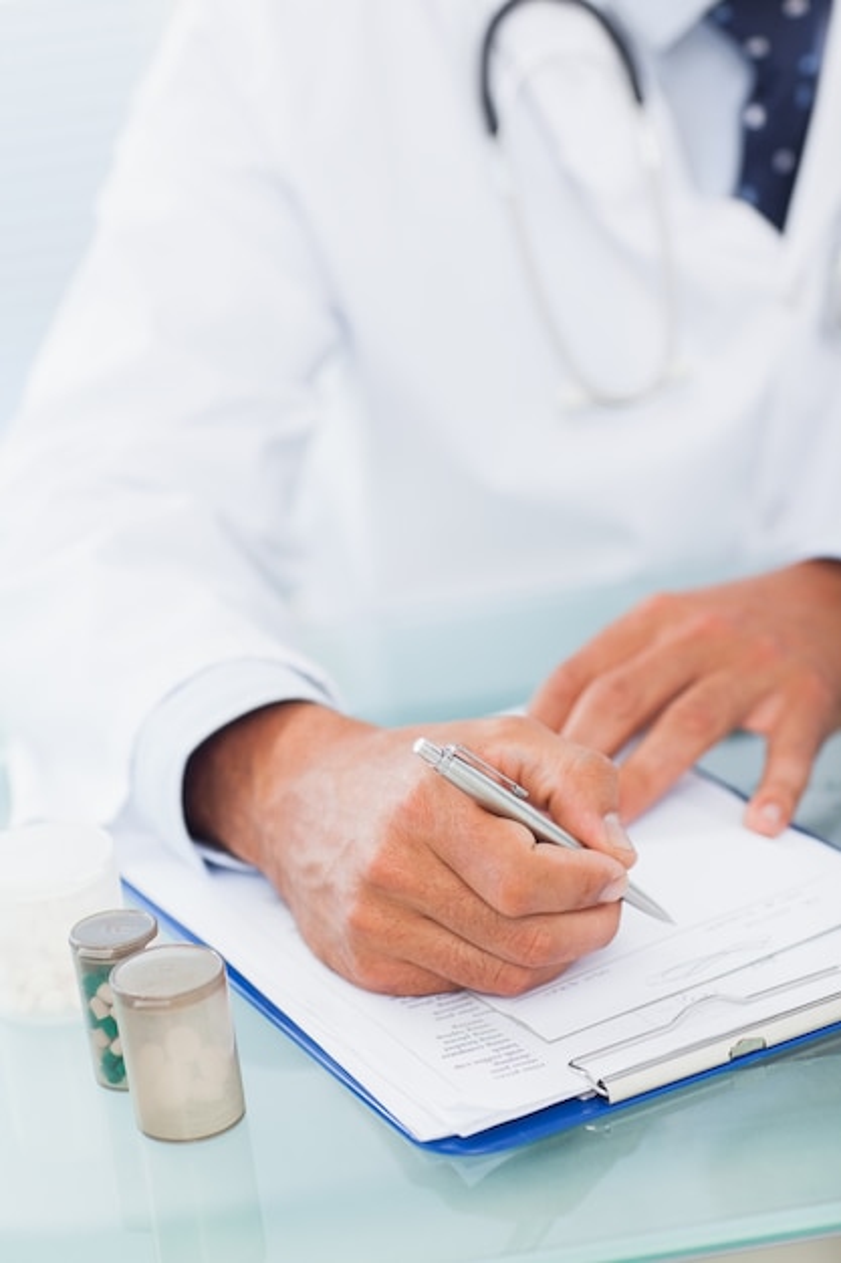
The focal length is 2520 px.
[request] how long is the pill bottle lid at (x=168, y=975)
[reply] That's around 4.1 cm.
[request] What's the depth of the silver pen at (x=511, y=804) in this frame?
[reply] Somewhere near 96.8 cm.
[request] How wide is the pen clip at (x=487, y=769) where the fingers would close on it?
[reply] Best guess: 0.5 cm.
[request] Work out how far the pill bottle lid at (x=168, y=975) is from the camera's viewpoint.
[reply] Depth: 91.4 cm.
[request] From this vantage point, how far off is the pen clip at (x=487, y=769)?
[reply] That's 99.1 cm.
